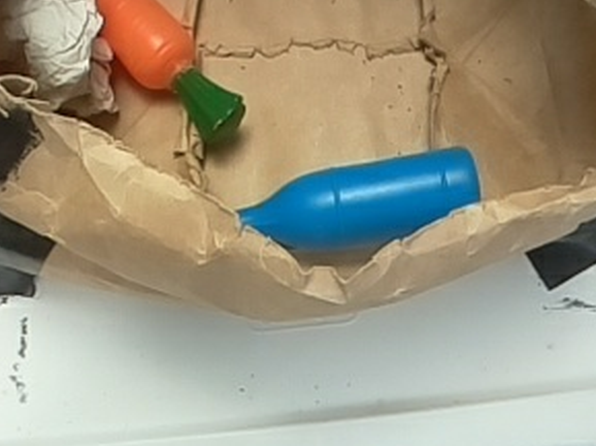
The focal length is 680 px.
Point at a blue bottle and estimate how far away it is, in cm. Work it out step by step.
Position in the image: (359, 207)
Endpoints: (354, 167), (368, 246)
Size in pixels = sqrt((368 - 354)^2 + (246 - 167)^2) = 80 px
Physical size ≈ 3.2 cm
Distance = focal length * physical size / size in pixels = 680 * 3.2 / 80 = 27.2 cm
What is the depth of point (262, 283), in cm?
20.1
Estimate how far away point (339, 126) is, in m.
0.301
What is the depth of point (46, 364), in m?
0.303
